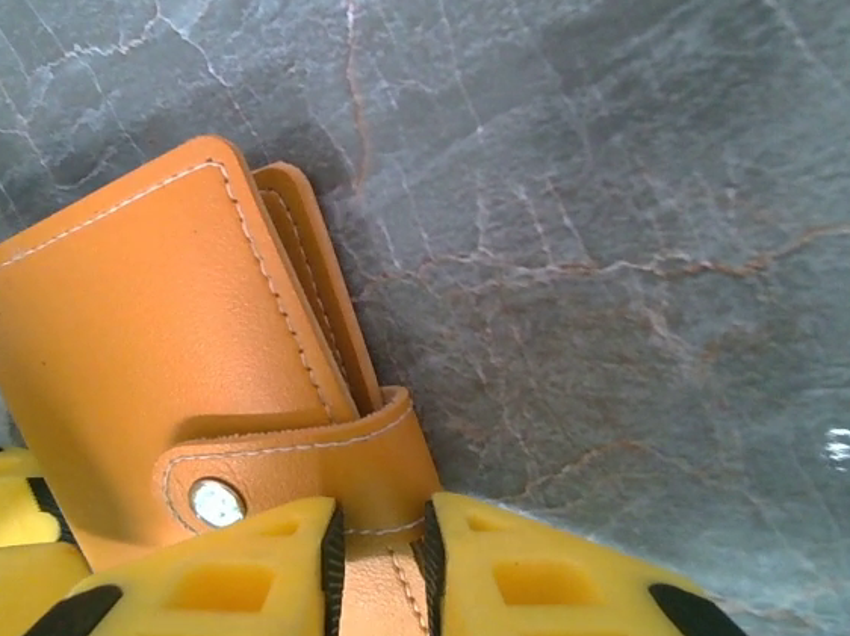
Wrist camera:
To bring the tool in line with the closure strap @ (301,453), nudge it left.
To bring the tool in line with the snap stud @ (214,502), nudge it left.
